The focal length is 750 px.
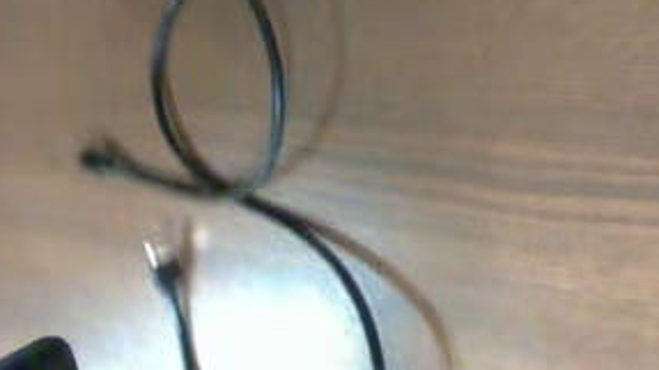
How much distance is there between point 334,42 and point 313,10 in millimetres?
20

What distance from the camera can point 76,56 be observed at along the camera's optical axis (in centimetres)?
51.3

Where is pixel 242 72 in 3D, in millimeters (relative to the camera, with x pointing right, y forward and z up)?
(-44, 400, 59)

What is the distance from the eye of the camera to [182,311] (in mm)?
482

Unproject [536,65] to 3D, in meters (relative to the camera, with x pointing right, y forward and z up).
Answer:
(0.079, 0.276, 0.046)

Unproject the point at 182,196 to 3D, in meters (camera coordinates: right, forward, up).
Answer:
(-0.084, 0.458, -0.006)

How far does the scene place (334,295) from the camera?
382 millimetres

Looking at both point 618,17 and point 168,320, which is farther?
point 168,320

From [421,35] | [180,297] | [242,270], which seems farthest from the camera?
[180,297]

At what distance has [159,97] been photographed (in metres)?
0.456

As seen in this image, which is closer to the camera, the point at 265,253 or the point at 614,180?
the point at 614,180

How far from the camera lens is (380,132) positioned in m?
0.339

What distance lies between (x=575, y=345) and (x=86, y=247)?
14.63 inches

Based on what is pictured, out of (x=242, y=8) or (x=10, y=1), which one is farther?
(x=10, y=1)

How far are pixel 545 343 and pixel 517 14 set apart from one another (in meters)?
0.132

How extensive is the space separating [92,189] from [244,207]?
0.157 metres

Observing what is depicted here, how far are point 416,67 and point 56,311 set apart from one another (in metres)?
0.399

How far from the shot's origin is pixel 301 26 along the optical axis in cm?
36.1

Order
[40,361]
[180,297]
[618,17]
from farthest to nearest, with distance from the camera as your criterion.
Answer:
[180,297] > [618,17] > [40,361]

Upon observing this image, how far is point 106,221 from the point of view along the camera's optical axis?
52.6 cm

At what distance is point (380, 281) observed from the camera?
357 millimetres

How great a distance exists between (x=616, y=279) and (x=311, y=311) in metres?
0.174

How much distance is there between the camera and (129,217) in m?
0.504
